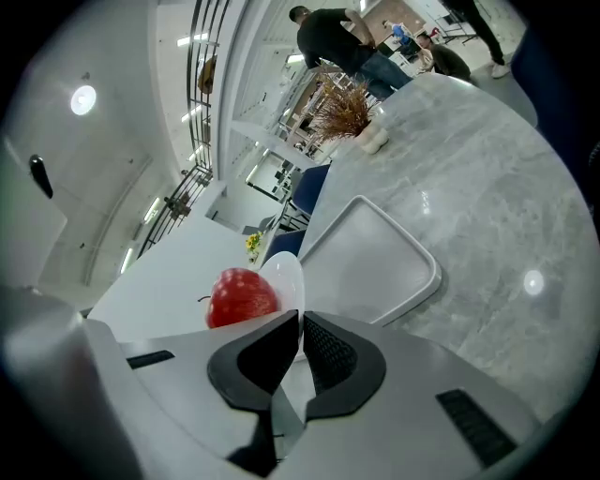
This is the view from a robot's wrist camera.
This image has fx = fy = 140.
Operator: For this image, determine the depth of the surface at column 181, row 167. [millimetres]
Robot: The camera is 4392 millimeters from the surface at column 181, row 167.
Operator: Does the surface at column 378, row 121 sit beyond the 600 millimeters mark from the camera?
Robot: no
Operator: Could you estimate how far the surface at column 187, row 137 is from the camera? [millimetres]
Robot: The surface at column 187, row 137 sits about 3659 millimeters away.
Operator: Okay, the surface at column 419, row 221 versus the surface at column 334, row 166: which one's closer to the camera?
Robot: I'd say the surface at column 419, row 221.
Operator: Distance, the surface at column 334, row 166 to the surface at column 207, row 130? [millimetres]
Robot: Close to 4088 millimeters.
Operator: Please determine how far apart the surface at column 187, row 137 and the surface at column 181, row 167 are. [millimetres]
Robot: The distance is about 1307 millimeters.
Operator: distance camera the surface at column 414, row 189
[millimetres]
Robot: Depth: 209 millimeters.
